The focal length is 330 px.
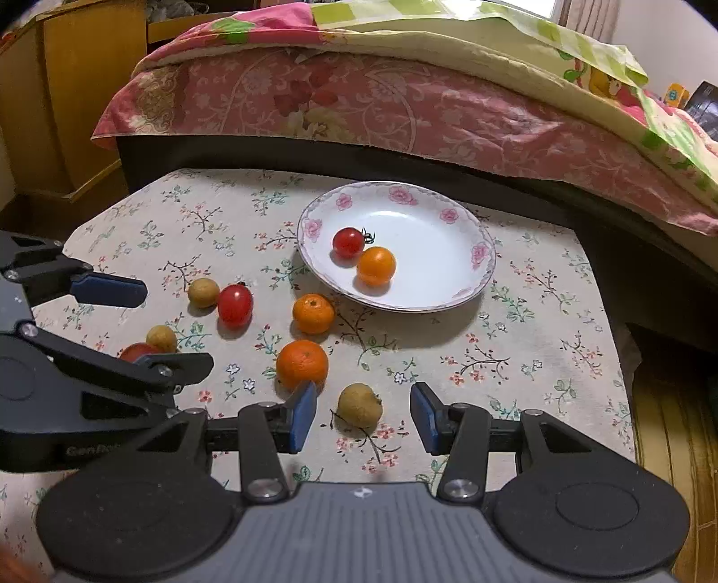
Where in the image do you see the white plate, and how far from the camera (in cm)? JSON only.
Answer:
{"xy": [475, 286], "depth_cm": 26.8}

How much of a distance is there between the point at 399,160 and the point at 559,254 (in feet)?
0.75

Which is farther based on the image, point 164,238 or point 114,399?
point 164,238

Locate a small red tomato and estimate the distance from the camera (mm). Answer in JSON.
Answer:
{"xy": [348, 242], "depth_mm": 295}

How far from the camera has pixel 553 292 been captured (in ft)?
1.04

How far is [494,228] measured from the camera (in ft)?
1.23

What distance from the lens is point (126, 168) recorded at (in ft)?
1.41

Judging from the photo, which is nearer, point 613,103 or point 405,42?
point 405,42

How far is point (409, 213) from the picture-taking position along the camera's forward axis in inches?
14.02

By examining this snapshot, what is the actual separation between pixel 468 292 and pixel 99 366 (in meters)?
0.25

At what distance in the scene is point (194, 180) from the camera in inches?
15.31

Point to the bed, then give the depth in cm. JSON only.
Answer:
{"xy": [360, 102], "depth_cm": 33.8}

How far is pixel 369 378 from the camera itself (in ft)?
0.80

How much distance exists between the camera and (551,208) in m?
0.37

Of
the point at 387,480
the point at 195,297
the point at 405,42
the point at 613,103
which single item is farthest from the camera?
the point at 613,103

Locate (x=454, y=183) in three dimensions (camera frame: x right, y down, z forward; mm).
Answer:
(113, -156, 378)

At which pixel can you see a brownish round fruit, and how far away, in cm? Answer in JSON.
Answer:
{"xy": [360, 405], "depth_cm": 20.6}

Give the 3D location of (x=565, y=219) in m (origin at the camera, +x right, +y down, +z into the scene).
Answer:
(0.271, -0.122, 0.376)

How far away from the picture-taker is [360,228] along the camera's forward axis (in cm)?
33.9

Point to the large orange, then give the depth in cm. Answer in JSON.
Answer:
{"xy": [301, 363], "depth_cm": 21.5}

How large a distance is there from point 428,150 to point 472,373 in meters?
0.26

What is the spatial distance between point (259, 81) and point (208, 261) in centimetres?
24.2

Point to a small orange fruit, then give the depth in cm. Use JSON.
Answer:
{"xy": [376, 266], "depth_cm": 27.1}
